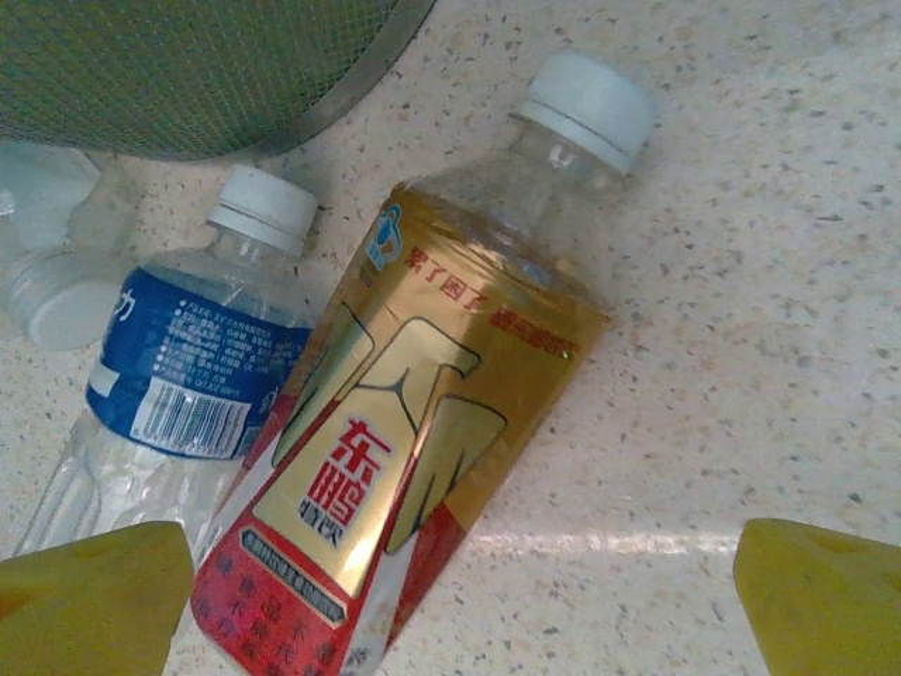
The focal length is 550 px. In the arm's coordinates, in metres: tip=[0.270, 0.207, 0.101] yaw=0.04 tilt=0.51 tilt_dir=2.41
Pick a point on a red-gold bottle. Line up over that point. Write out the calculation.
Red-gold bottle: at (408, 465)
Going straight down, the gripper lands at: (563, 421)
Error right in the picture ≈ -0.022 m
Error up in the picture ≈ 0.004 m
Picture right, in the arm's axes = (cos(yaw), sin(yaw)) = (cos(0.04), sin(0.04)) = (0.999, 0.040)
Picture up, in the arm's axes = (-sin(yaw), cos(yaw)) = (-0.040, 0.999)
Move = error right × picture right + error up × picture up = -0.022 × (0.999, 0.040) + 0.004 × (-0.040, 0.999) = (-0.022, 0.003) m
Target = tip + move = (0.270, 0.207) + (-0.022, 0.003) = (0.248, 0.210) m
Distance to move = √((-0.022)² + 0.003²) = 0.022 m
Lined up to begin with (within 0.02 m)? 0.022 ≥ 0.02, so no
